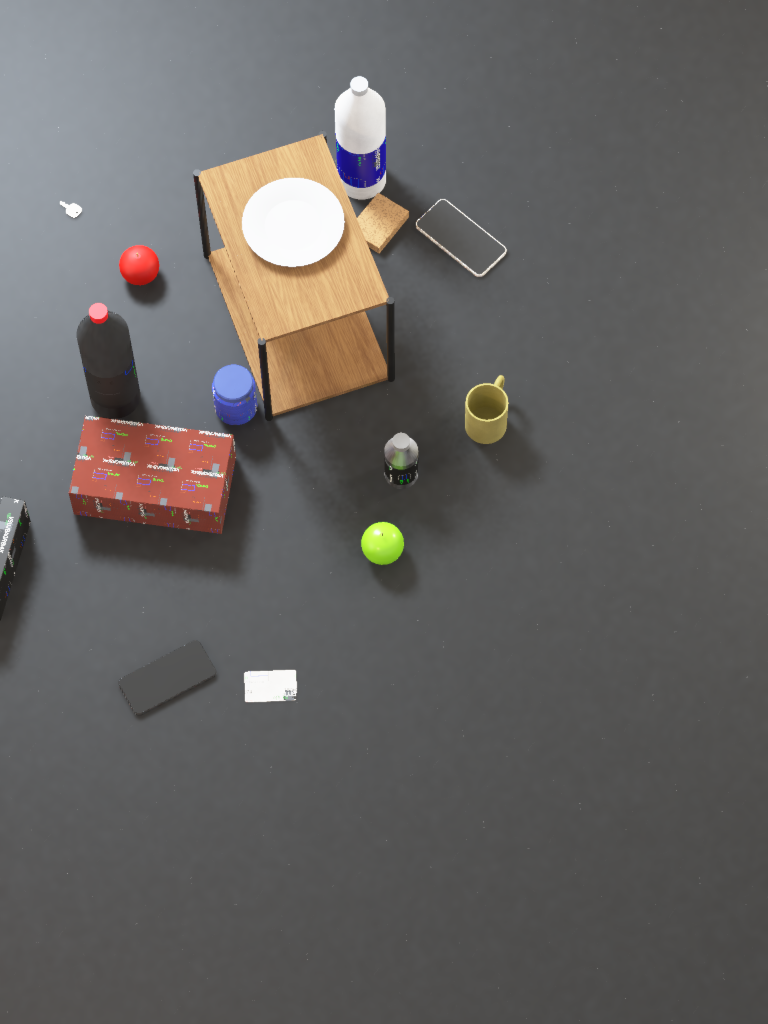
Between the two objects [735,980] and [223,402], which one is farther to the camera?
[223,402]

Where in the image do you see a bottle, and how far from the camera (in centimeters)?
(401,461), 488.8 centimeters

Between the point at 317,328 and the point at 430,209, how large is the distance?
315 millimetres

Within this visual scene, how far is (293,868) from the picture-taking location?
4.695 meters

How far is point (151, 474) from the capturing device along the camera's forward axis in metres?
4.894

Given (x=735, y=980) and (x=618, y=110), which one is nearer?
(x=735, y=980)

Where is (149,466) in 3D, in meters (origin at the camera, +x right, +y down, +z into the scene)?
(-0.397, -0.077, 4.900)

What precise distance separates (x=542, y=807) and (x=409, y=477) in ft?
2.034

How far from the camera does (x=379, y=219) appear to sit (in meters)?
5.175

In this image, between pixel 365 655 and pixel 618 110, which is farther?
pixel 618 110

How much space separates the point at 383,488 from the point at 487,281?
0.446 m

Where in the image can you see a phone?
(461, 238)

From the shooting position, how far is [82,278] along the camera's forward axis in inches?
202.85

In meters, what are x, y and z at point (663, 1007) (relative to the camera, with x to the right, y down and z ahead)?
(0.444, 0.787, 4.595)

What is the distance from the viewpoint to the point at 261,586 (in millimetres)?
4902

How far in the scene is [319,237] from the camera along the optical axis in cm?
485.2

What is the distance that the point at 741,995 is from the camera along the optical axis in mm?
4602

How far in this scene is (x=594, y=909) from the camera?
4.662m

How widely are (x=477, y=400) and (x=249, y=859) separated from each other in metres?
0.901
